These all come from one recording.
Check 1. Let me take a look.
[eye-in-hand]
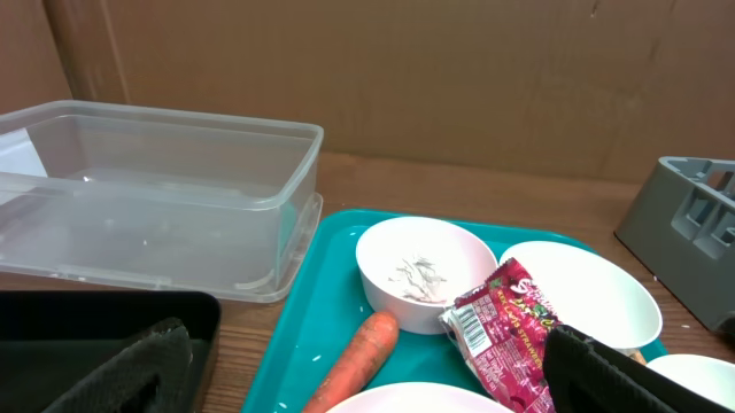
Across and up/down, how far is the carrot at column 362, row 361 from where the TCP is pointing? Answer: Adjust 4mm to the left and 131mm down.
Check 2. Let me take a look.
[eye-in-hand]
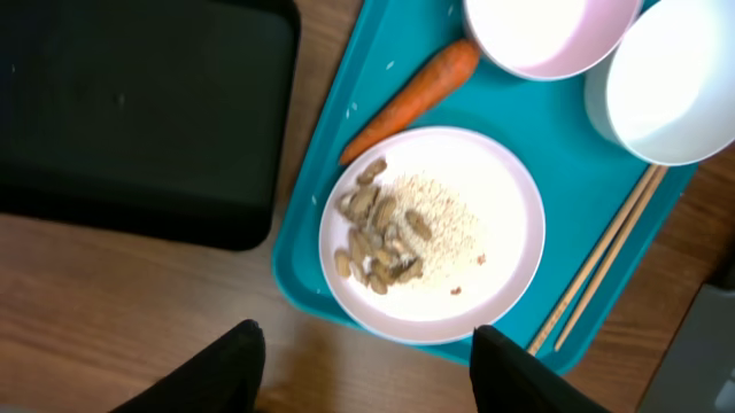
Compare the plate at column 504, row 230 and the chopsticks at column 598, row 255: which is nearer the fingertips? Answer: The plate is nearest.
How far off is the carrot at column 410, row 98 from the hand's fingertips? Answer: The fingertips are 215mm from the carrot at column 410, row 98.
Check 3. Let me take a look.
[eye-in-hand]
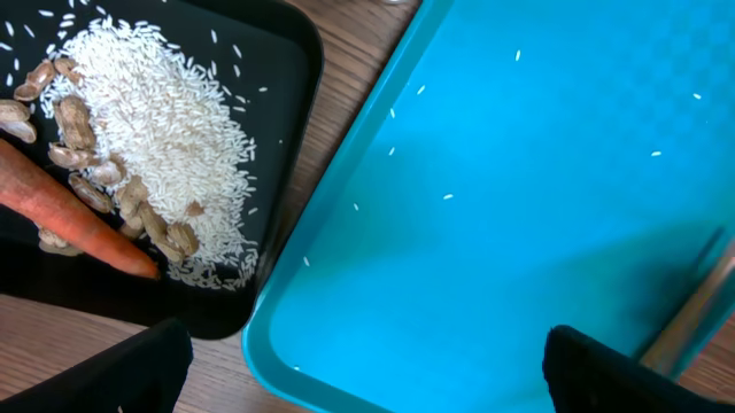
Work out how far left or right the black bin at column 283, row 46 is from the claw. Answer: My estimate is 49mm to the left.
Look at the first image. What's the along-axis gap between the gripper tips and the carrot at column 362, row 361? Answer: The carrot at column 362, row 361 is 108mm ahead.
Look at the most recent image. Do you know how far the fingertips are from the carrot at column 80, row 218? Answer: Approximately 203mm.
